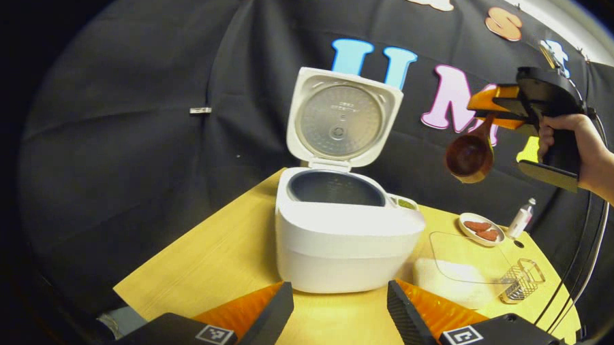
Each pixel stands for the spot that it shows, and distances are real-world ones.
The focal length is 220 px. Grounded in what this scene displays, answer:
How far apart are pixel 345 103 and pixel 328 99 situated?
37 millimetres

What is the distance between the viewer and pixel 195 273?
1.049 feet

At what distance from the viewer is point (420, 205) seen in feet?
2.408

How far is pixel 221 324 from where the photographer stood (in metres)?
0.079

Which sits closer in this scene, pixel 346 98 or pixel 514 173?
pixel 346 98

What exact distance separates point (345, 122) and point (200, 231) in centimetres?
43.4

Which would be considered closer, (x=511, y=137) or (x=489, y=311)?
(x=489, y=311)

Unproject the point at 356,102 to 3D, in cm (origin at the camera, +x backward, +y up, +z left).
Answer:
(-44.7, 17.7, -10.4)

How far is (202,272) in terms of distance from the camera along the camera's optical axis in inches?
12.85

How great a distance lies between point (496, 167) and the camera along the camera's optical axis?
648 mm

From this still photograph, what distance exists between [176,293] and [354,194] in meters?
0.450

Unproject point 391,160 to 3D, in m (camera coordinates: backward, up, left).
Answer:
(-0.803, 0.058, -0.328)

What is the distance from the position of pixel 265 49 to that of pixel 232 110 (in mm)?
328

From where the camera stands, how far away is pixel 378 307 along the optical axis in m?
0.297

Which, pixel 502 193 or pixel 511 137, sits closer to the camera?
pixel 511 137

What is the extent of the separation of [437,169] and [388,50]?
22.50 inches

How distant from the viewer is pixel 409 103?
72.0cm

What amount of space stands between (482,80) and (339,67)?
585 millimetres

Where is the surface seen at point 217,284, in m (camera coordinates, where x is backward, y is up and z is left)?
(-0.310, -0.214, 0.165)

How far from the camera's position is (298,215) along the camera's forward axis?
0.268 metres

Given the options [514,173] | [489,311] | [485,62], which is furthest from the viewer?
[514,173]

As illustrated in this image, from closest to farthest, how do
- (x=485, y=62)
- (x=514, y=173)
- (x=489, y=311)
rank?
1. (x=489, y=311)
2. (x=485, y=62)
3. (x=514, y=173)

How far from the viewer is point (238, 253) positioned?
39.7 cm
